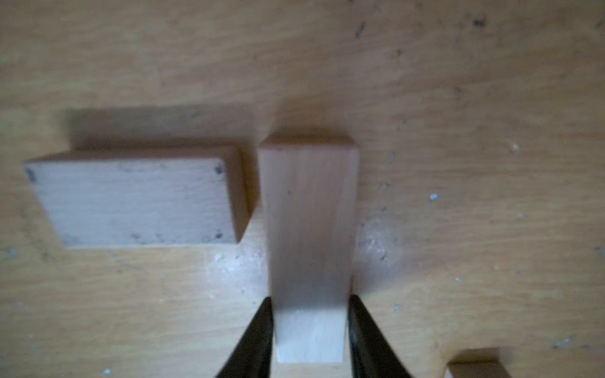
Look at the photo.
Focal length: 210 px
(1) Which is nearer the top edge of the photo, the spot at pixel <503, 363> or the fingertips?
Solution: the fingertips
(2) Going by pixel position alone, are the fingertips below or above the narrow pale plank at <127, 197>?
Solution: below
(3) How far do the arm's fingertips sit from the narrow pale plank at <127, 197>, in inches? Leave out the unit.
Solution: 3.1
